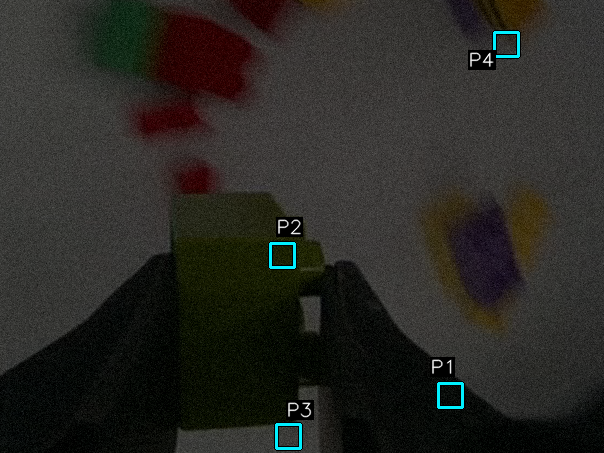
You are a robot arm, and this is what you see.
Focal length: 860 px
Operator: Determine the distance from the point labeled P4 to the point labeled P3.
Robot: about 27.9 centimeters
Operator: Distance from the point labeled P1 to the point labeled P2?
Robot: about 5.0 centimeters
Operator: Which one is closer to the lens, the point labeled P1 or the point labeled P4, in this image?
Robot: the point labeled P1
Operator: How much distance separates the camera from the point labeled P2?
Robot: about 13.4 centimeters
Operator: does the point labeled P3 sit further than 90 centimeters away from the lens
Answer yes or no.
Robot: no
